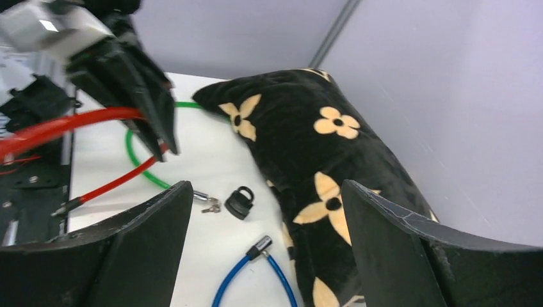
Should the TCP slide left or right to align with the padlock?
left
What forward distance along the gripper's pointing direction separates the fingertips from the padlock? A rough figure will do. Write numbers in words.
eight inches
